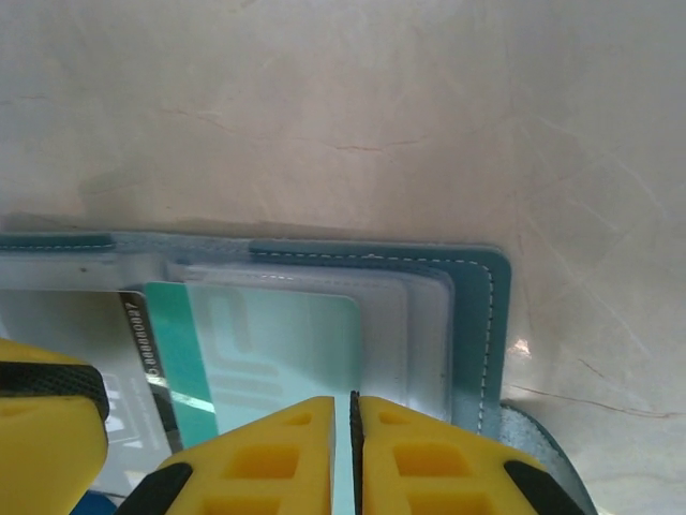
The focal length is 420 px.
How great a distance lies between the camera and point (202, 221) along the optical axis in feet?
0.34

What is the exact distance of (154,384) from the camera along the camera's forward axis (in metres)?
0.12

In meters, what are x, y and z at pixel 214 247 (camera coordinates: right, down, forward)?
(-0.030, -0.003, 0.103)

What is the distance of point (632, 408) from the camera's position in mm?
92

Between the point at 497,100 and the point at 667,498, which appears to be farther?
the point at 667,498

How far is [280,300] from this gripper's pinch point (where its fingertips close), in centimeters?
3.0

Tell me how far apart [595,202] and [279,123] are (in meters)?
0.06

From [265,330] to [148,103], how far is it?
2.33 inches

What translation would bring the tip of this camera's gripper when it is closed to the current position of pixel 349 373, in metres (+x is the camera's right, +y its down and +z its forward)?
(0.001, -0.008, 0.006)

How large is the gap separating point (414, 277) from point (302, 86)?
0.146 ft

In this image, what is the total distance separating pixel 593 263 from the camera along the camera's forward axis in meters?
0.08

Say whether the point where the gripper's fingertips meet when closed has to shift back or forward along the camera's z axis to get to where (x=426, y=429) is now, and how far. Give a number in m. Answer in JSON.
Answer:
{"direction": "back", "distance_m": 0.020}

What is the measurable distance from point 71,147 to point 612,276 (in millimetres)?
129

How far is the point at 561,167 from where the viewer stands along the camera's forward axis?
0.250 feet

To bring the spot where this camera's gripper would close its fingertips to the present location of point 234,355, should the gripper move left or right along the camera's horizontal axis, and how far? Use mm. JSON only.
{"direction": "left", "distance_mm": 28}

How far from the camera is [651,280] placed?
0.261ft

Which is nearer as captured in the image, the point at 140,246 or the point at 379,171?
the point at 379,171

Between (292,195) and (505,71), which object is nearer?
(505,71)

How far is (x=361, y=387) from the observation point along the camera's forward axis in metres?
0.10

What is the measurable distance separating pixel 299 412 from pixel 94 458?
44 millimetres

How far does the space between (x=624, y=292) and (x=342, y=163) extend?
62 millimetres

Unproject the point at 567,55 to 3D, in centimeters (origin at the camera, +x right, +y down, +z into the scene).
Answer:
(3.8, -3.4, 6.9)

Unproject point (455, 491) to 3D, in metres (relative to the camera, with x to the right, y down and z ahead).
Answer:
(0.016, 0.031, 0.056)

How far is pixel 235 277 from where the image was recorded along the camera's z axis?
0.320 feet

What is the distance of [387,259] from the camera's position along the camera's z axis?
0.299 feet
